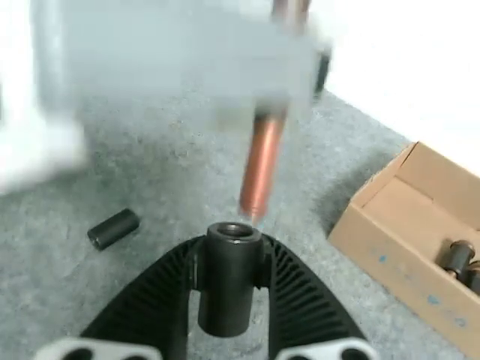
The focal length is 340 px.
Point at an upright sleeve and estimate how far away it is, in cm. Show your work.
Location: (229, 285)
Endpoints: (229, 222), (229, 337)
Apparent size = 337 − 222 = 115 px
Physical size ≈ 4.1 cm
Depth = focal length × physical size / apparent size = 340 × 4.1 / 115 = 12.1 cm
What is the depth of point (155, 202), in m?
0.289
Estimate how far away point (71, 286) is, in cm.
22.6
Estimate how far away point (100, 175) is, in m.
0.297
